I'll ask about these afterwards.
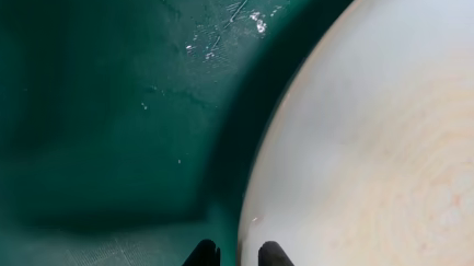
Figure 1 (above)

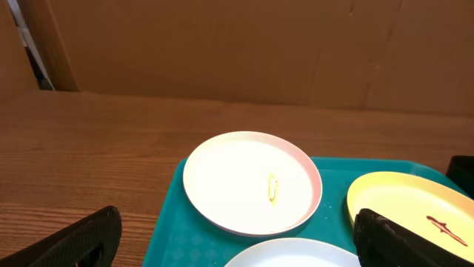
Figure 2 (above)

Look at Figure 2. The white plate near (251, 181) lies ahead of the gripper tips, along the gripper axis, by 21.0 centimeters.
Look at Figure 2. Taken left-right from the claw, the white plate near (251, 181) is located 2.0 centimeters to the right.
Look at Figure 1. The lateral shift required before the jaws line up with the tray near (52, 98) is 4.6 centimeters to the left.
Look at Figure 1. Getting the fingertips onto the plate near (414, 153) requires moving 6.1 centimeters to the right, 1.2 centimeters up and 3.6 centimeters forward.
